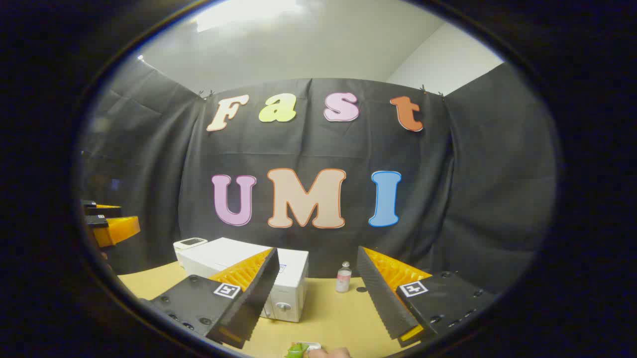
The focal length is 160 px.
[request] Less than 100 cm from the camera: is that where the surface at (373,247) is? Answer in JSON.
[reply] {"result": true}
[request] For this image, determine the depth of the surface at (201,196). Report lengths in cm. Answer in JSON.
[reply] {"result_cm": 72.5}
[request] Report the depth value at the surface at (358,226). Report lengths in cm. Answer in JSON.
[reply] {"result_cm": 72.3}
